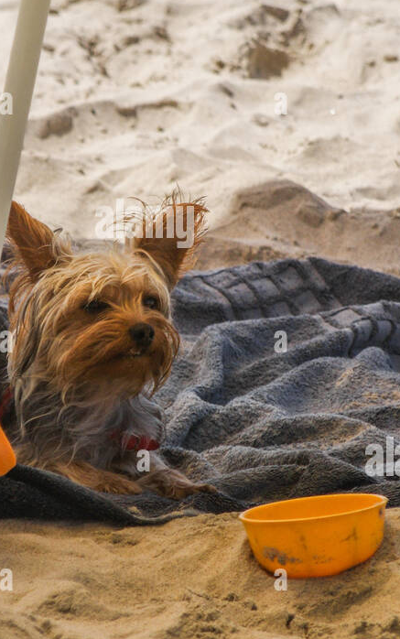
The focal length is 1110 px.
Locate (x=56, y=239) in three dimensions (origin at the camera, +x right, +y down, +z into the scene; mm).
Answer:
(-444, -248, 3410)

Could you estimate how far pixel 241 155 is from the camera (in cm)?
659

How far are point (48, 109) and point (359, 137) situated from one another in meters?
1.93

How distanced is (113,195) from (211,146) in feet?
2.66

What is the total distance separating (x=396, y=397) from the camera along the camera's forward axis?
13.4 feet

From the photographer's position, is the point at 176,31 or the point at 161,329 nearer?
the point at 161,329

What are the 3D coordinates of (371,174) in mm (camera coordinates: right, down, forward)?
(998, -849, 6505)

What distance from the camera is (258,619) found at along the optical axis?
2.47 metres

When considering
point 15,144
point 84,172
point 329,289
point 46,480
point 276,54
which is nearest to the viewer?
point 15,144

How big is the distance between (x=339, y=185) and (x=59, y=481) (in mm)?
3800

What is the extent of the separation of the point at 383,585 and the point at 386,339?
7.38 ft

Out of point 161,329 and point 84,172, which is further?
point 84,172

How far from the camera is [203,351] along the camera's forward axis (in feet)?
14.2

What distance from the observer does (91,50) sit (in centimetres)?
749

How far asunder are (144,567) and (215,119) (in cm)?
456

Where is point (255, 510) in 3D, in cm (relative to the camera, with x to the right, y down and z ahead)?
(14, 47, 281)

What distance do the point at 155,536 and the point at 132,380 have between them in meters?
0.54

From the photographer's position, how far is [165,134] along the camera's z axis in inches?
266

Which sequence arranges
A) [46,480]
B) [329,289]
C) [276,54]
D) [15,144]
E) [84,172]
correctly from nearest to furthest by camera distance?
[15,144] → [46,480] → [329,289] → [84,172] → [276,54]

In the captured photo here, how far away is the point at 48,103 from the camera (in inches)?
270

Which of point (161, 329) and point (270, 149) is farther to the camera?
point (270, 149)

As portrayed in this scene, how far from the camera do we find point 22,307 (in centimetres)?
340

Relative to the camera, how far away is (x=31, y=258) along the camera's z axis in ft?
10.9
